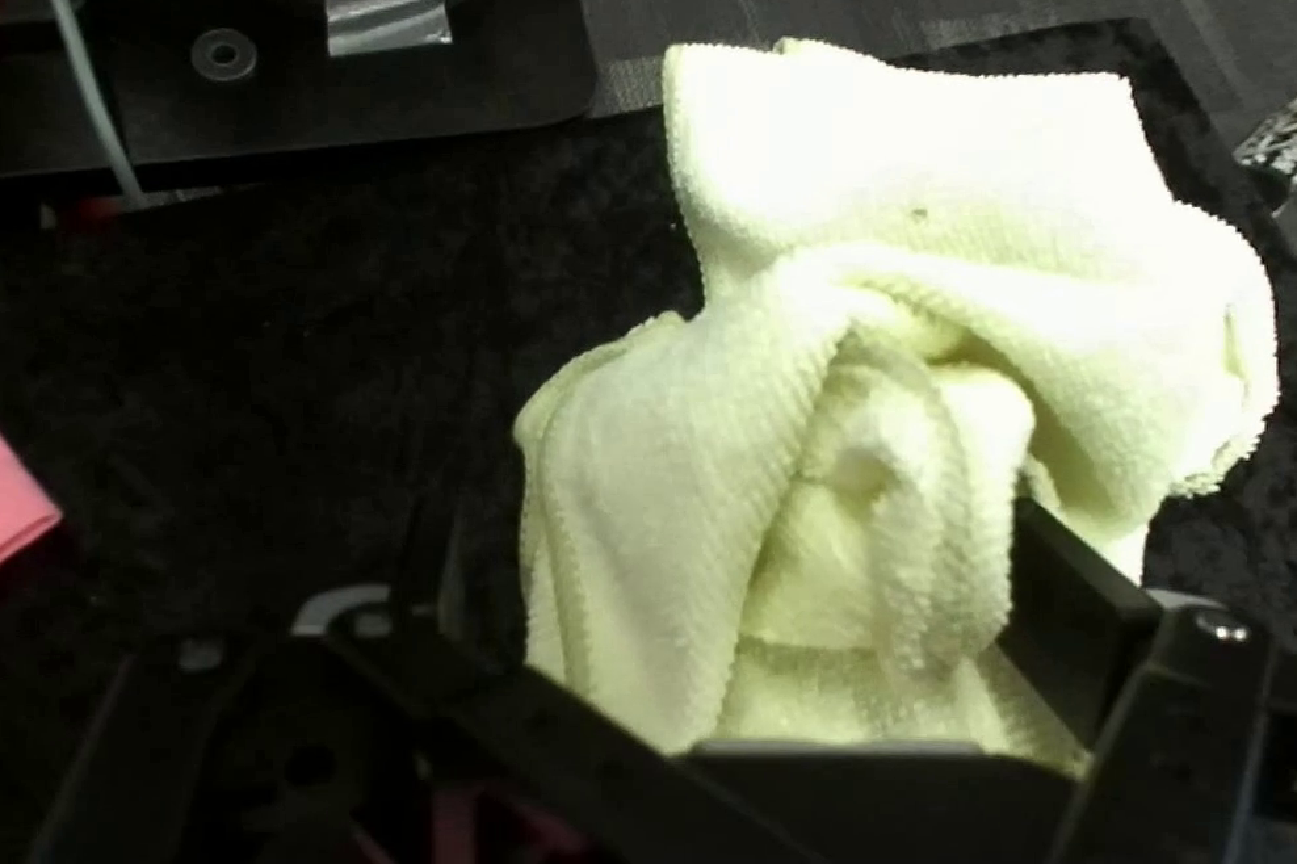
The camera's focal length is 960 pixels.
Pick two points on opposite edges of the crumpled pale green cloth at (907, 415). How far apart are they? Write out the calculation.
Real span: about 15.2 cm
Endpoints: (553, 376), (1250, 454)
Span in pixels = sqrt((1250 - 553)^2 + (454 - 376)^2) = 701 px
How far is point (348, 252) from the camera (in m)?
0.23
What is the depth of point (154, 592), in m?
0.20
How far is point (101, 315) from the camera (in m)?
0.22
